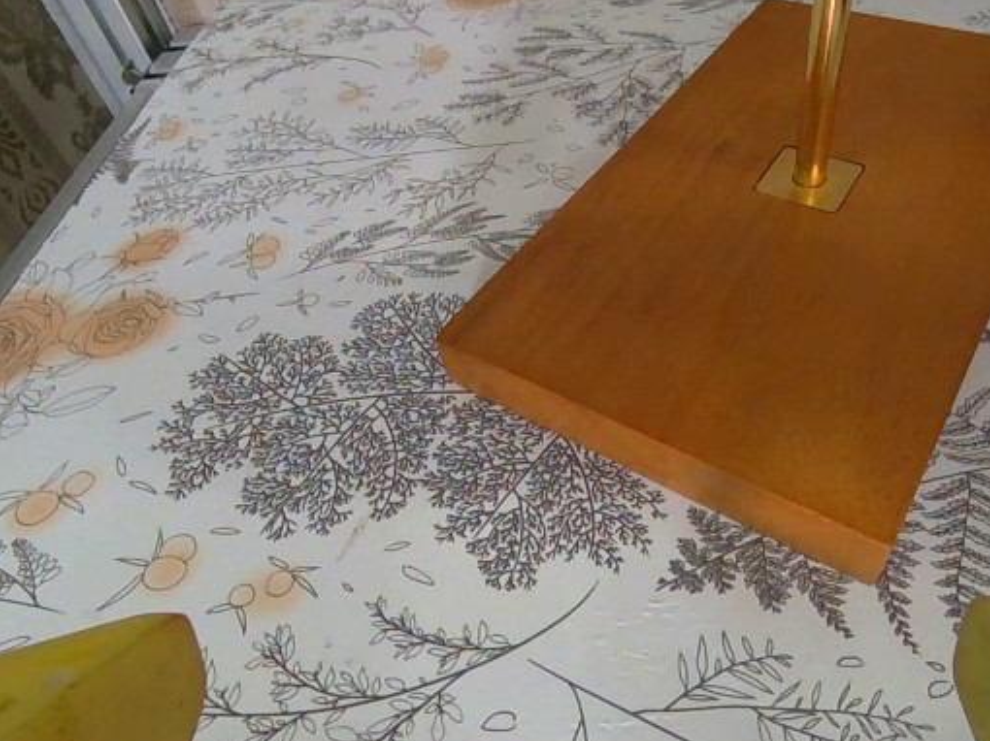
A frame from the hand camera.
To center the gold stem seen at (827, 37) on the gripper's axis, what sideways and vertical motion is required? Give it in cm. right: 6.5, up: 6.4
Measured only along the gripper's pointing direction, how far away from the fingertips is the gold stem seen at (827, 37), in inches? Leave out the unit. 5.5
